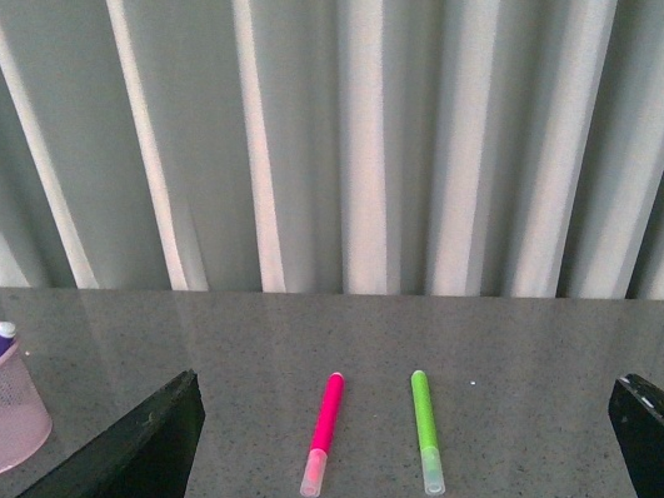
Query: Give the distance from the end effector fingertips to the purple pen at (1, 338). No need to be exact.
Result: Approximately 0.42 m.
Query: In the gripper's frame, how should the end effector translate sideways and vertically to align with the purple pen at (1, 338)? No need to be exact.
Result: Left 0.29 m and down 0.17 m.
